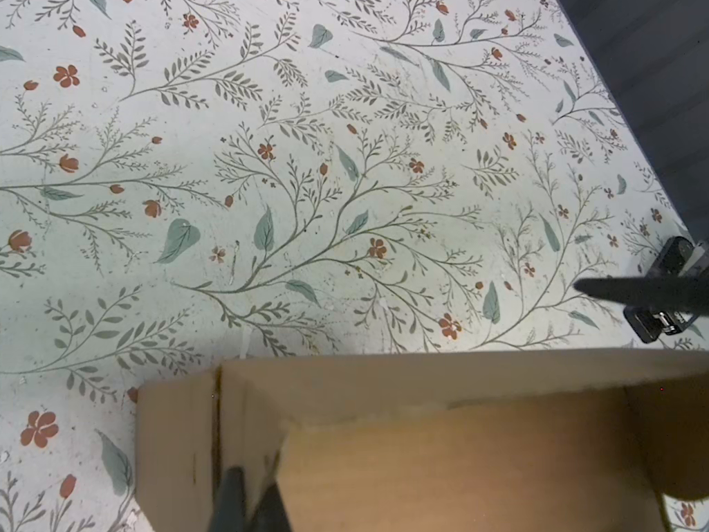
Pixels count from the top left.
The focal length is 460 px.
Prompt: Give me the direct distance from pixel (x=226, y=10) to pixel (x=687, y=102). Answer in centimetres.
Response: approx. 56.4 centimetres

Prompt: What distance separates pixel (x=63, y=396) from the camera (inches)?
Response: approx. 8.4 inches

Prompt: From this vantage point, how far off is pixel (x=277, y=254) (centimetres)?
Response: approx. 30.6 centimetres

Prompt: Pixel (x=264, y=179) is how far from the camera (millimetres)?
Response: approx. 318 millimetres

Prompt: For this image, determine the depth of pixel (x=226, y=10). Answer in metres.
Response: approx. 0.344 metres

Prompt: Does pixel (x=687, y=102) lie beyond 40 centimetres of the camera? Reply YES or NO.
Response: YES

